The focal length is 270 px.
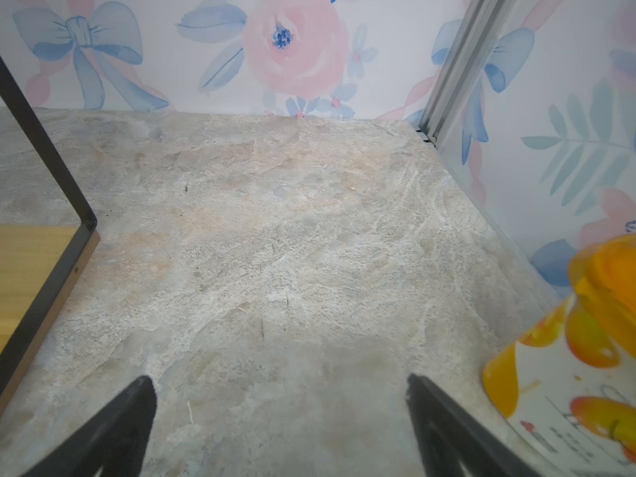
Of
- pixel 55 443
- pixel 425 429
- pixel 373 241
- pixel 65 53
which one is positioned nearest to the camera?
pixel 425 429

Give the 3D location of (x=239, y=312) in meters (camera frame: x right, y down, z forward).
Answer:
(-0.058, 0.050, 0.186)

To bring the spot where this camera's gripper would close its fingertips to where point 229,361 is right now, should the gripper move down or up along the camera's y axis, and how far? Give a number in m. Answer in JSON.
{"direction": "down", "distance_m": 0.023}

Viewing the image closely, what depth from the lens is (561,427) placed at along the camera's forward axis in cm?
14.8

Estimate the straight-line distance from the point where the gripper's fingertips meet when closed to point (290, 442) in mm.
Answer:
76

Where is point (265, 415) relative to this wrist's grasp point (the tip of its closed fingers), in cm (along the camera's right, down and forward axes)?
(-1.7, 4.5, 5.8)

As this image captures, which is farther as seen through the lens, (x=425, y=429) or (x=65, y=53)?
(x=65, y=53)

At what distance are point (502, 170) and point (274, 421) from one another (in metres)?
0.386

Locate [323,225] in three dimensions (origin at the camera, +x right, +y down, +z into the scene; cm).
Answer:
(0.3, -1.2, 25.8)

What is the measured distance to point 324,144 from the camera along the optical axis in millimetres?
353

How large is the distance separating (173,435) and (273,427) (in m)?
0.054

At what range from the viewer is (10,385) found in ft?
0.406

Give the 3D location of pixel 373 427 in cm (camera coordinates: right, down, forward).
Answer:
(3.0, 10.2, 16.0)

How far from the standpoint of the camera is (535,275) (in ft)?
0.868

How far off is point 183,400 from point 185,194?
0.176 meters

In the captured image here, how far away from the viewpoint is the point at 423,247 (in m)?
0.263

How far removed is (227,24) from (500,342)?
423 millimetres

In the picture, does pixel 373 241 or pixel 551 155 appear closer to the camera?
pixel 373 241

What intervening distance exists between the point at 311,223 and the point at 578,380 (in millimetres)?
187

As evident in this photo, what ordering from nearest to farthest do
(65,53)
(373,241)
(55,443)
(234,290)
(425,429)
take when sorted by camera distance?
(425,429), (55,443), (234,290), (373,241), (65,53)

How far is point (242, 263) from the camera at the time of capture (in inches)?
8.38

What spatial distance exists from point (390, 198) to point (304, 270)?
0.137 metres

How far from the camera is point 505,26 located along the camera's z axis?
369 millimetres

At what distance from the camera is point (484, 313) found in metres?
0.226

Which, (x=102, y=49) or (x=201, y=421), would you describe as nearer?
(x=201, y=421)

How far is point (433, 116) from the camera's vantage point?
45.2 centimetres

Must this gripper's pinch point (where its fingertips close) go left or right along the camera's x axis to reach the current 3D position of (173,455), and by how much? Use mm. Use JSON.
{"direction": "left", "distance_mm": 61}
